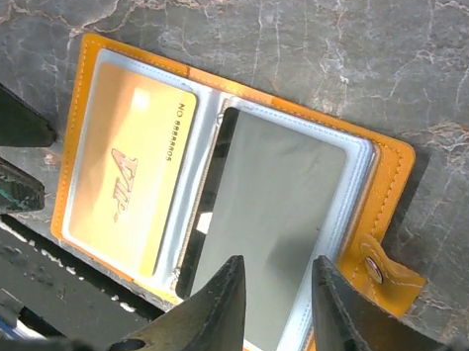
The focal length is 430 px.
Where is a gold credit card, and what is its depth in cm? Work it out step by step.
Pixel: (140, 113)
Edges: (102, 258), (148, 78)
Apparent size = sqrt((148 - 102)^2 + (258 - 78)^2) = 186 px
Real size ≈ 8.7 cm
Depth = focal length * real size / apparent size = 430 * 8.7 / 186 = 20.1 cm
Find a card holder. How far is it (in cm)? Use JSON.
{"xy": [376, 164], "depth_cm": 15.0}
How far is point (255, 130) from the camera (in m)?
0.165
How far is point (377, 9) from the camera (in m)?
0.151
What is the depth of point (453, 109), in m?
0.145
